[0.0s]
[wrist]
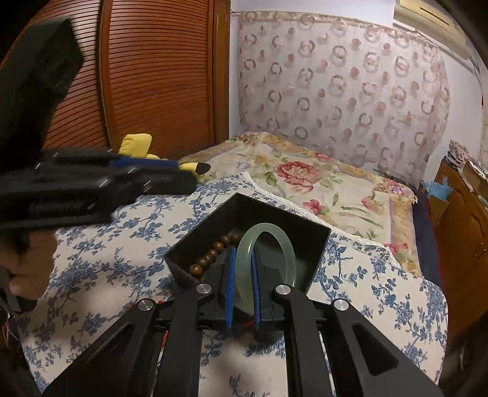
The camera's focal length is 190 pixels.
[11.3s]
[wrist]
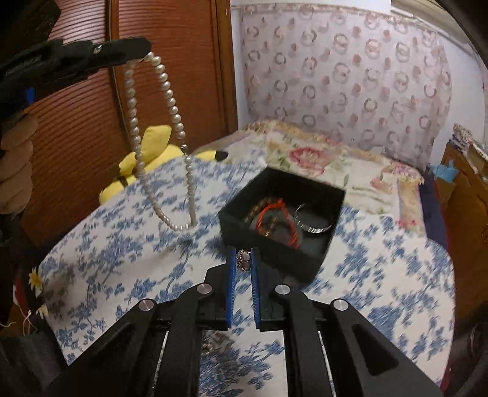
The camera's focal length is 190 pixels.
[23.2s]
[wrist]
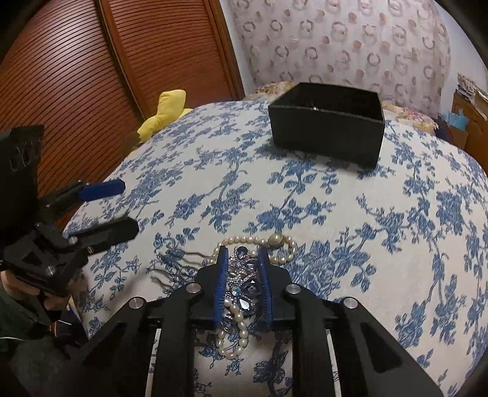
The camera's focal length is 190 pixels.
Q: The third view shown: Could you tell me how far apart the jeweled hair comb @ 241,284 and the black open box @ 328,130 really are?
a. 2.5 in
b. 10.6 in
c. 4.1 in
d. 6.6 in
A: d
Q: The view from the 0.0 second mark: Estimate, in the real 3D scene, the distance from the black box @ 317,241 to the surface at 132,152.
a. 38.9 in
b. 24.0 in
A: b
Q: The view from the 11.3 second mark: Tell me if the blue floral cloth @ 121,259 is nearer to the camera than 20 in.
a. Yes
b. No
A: a
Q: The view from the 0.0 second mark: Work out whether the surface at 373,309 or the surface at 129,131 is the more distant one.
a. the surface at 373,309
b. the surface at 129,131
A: b
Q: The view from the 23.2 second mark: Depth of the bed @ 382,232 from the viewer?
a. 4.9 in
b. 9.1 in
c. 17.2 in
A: a
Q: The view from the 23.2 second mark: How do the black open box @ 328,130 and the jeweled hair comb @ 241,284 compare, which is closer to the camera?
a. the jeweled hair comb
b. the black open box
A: a
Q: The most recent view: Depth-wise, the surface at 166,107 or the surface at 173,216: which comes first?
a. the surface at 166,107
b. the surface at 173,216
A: b
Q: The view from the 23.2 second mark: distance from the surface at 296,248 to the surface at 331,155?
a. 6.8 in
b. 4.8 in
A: b
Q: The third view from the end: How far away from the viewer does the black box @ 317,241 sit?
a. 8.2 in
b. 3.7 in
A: a
